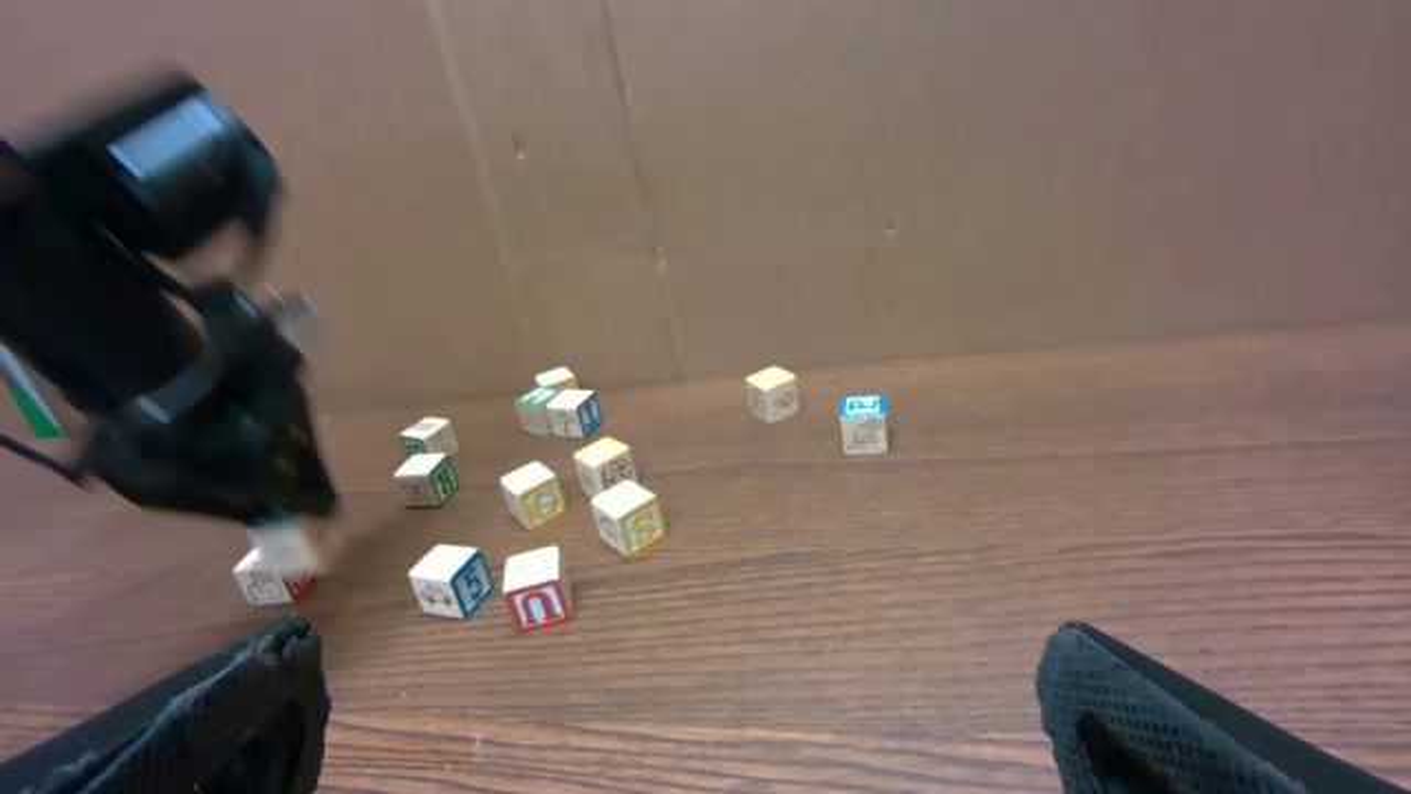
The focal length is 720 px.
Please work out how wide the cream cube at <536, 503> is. About 3.4 cm, judging by the image.
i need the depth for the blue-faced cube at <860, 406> Its depth is about 48.3 cm.
